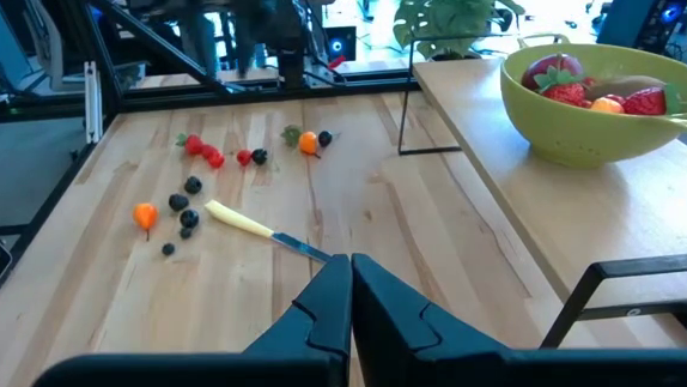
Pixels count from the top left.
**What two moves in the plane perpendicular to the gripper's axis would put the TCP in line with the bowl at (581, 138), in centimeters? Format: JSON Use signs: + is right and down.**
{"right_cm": 18.3, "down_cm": -0.5}

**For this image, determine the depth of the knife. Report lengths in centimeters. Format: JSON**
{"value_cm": 51.3}

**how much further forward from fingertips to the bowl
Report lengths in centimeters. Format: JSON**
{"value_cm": 19.1}

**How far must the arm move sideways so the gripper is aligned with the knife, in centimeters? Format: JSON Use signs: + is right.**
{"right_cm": -13.7}

